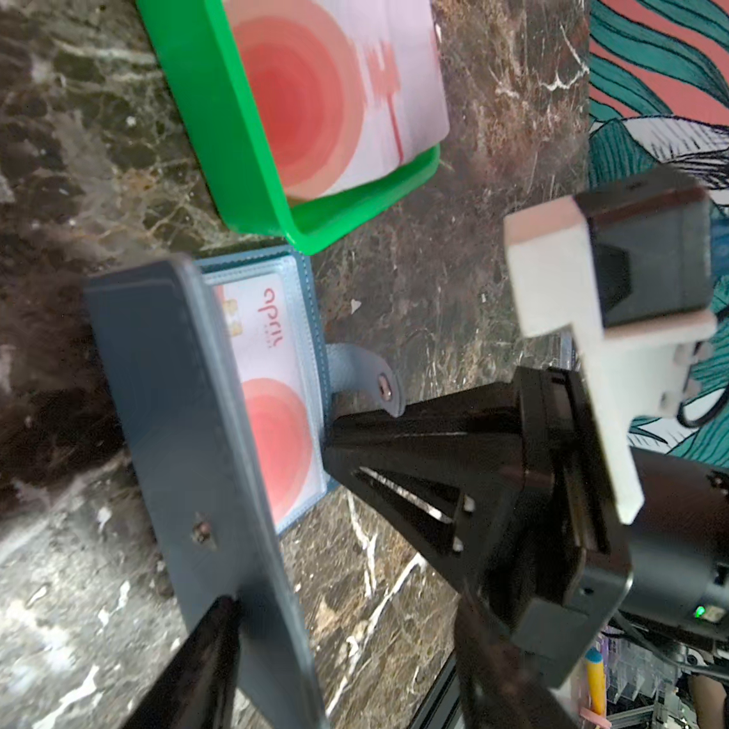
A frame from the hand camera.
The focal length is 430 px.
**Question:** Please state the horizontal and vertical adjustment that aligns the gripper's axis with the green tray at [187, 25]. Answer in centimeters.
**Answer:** left 3.9 cm, up 11.2 cm

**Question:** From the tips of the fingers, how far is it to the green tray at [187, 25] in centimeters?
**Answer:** 13.7 cm

